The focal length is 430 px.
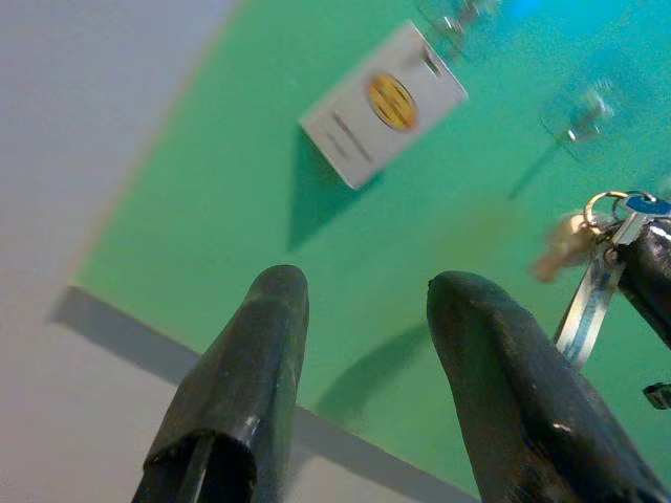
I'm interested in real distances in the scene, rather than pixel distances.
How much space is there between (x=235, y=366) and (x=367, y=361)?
0.27 meters

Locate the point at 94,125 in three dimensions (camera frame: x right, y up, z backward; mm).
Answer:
(-143, 75, -248)

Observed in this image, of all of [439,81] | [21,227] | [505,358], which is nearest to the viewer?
[505,358]

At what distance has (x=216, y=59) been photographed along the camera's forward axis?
22.4cm

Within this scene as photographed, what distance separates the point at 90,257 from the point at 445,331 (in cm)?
27.4

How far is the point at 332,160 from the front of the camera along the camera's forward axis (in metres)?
0.23

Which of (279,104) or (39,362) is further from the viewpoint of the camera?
(39,362)

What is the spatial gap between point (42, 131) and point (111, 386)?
21.5 centimetres

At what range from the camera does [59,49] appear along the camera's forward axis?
0.747ft

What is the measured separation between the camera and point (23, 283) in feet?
0.99

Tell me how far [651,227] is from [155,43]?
26.1 cm

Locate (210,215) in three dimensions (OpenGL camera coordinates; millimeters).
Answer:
(-79, 23, -263)

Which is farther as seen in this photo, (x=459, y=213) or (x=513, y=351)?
(x=459, y=213)

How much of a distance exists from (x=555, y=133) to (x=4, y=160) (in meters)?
0.33

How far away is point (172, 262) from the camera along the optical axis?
0.917 feet

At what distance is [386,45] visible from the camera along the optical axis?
216 millimetres

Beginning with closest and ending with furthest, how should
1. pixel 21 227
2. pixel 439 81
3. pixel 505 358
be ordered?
1. pixel 505 358
2. pixel 439 81
3. pixel 21 227

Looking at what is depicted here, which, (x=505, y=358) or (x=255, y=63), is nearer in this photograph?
(x=505, y=358)

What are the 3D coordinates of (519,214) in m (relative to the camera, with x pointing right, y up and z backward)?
(0.115, 0.025, -0.270)

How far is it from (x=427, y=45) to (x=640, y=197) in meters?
0.13

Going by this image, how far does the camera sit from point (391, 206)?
0.26 meters

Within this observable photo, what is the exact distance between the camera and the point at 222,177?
0.825ft

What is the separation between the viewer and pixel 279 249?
0.903 feet
